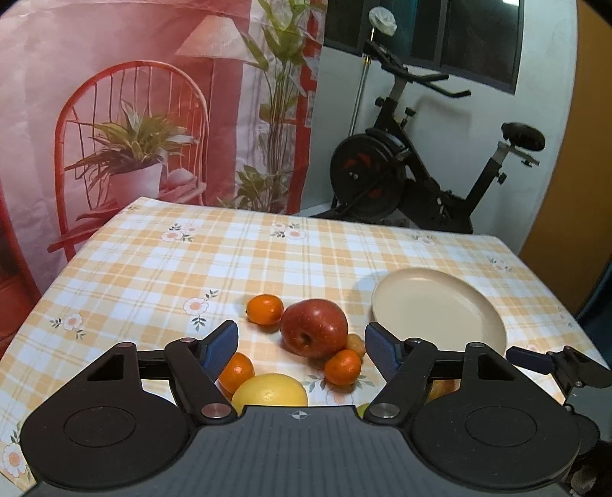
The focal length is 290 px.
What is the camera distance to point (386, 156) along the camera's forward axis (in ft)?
4.17

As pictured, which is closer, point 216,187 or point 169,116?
point 169,116

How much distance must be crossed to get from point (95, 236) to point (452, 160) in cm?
153.6

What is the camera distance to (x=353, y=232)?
1.738 feet

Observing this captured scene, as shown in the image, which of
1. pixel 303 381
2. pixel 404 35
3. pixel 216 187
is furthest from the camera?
pixel 404 35

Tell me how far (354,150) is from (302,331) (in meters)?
1.34

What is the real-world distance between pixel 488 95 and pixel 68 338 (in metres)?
1.69

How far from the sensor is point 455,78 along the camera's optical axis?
1098 millimetres

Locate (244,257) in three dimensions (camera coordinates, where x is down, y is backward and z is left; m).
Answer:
(-0.002, -0.421, 0.082)

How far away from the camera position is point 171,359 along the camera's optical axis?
0.263 ft

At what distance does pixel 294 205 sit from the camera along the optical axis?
1173mm

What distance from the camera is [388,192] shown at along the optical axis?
1.36 metres

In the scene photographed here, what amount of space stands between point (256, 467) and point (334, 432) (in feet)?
0.06

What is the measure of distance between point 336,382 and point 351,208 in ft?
4.59

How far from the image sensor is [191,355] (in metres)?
0.09

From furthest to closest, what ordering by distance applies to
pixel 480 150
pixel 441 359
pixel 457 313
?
pixel 480 150 > pixel 457 313 > pixel 441 359

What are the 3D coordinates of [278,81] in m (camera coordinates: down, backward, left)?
(-0.563, -0.779, 0.067)

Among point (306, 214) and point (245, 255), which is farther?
point (306, 214)

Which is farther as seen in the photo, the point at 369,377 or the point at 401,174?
the point at 401,174

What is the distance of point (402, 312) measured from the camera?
34.8 cm

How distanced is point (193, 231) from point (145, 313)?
0.647 feet

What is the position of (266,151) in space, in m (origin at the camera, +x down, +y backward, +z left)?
(-0.354, -0.894, 0.110)

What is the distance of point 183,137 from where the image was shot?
615 millimetres
